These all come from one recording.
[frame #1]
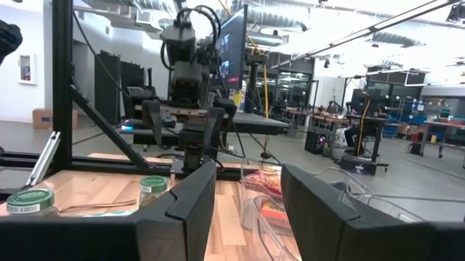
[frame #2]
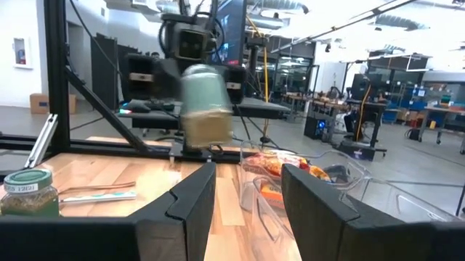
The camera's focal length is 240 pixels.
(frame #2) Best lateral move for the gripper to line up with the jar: left.
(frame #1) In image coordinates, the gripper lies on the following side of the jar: right.
